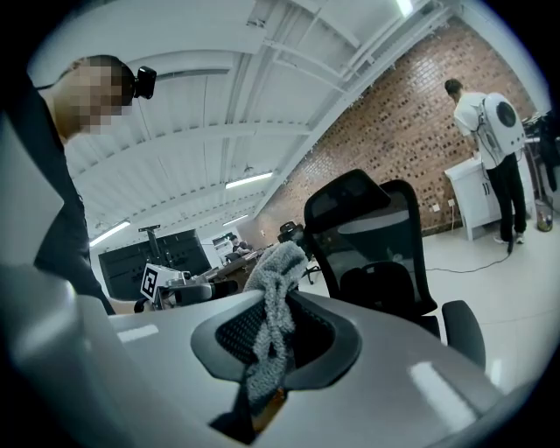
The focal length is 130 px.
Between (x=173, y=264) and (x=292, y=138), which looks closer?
(x=173, y=264)

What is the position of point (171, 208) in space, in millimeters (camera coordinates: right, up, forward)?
(-2599, 335, 2549)

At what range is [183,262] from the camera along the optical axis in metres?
1.249

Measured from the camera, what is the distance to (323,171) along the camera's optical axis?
8.924 feet

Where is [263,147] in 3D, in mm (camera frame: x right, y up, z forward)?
(-402, 1622, 2602)

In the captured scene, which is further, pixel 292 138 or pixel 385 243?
pixel 292 138

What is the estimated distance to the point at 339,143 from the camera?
2.177 m

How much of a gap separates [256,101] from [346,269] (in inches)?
88.67

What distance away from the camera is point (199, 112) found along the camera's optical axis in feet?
4.037

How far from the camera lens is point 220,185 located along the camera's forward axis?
3.140m

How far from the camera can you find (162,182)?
6.280ft

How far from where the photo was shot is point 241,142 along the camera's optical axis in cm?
215.8

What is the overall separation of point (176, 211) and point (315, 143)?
388.1 centimetres

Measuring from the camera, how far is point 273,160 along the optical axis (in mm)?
3292

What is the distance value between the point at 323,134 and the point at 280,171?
1682mm

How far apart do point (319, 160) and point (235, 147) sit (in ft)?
5.749

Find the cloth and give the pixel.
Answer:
(271, 306)

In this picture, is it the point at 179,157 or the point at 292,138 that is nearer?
the point at 179,157
